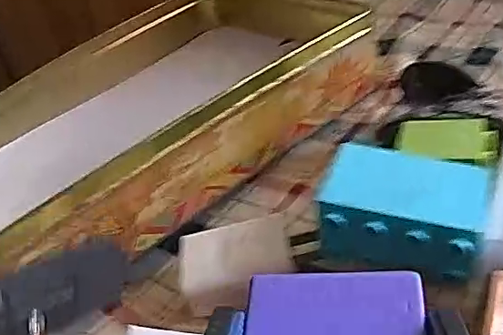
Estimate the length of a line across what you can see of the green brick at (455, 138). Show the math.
Real size ≈ 4.7 cm
Edges: (398, 130), (499, 145)
Size in pixels = √((499 - 398)² + (145 - 130)²) = 102 px
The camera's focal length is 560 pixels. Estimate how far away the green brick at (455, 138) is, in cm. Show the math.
Distance from the camera = focal length · real size / size in pixels = 560 · 4.7 / 102 = 25.8 cm
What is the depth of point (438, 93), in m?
0.281
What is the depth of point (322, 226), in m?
0.216
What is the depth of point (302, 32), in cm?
40.1
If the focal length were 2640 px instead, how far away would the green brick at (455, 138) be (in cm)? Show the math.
Distance from the camera = focal length · real size / size in pixels = 2640 · 4.7 / 102 = 121.6 cm
